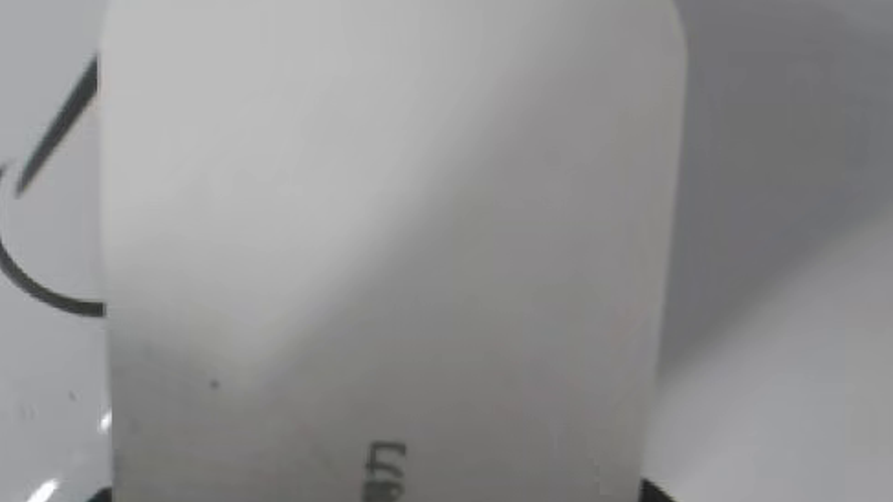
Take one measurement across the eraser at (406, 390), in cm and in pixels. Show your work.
Real size ≈ 6.3 cm
Edge pixels: (112, 390), (651, 390)
Size in pixels = 651 - 112 = 539 px
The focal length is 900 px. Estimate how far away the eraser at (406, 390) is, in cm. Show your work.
Distance from the camera = focal length × real size / size in pixels = 900 × 6.3 / 539 = 10.5 cm
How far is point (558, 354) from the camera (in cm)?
10.6
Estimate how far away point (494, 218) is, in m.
0.103
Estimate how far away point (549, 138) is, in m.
0.102
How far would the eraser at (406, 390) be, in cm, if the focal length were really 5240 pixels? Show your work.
Distance from the camera = focal length × real size / size in pixels = 5240 × 6.3 / 539 = 61.2 cm
